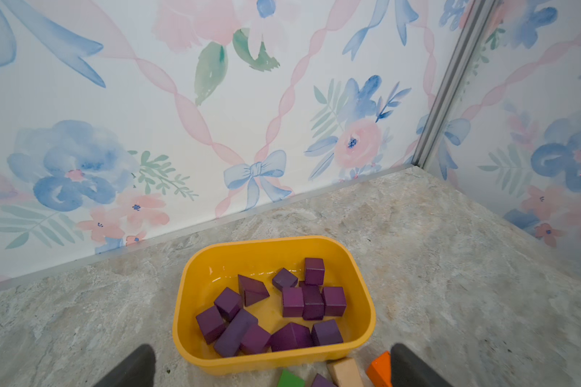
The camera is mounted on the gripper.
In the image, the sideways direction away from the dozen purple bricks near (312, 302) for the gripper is left.
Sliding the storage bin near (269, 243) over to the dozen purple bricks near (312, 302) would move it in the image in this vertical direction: down.
